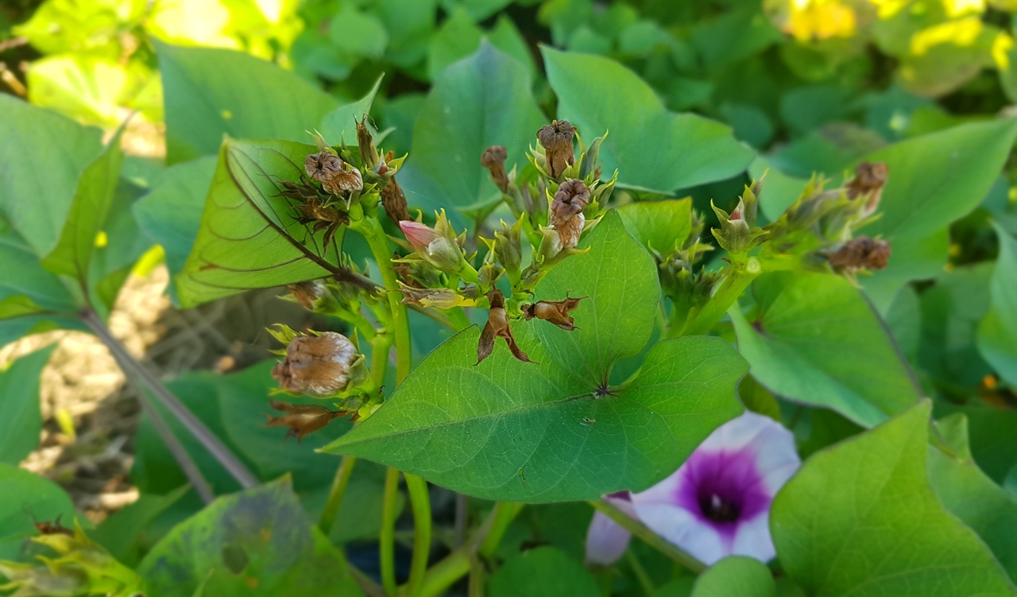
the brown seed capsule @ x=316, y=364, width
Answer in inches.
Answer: About 0.5 inches across.
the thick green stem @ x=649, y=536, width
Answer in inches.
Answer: About 0.1 inches across.
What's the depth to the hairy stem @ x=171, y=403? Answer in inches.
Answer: It's about 9.2 inches away.
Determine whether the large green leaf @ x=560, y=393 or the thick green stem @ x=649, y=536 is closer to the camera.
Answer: The large green leaf is closer.
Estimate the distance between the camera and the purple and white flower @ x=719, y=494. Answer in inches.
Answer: Close to 8.6 inches.
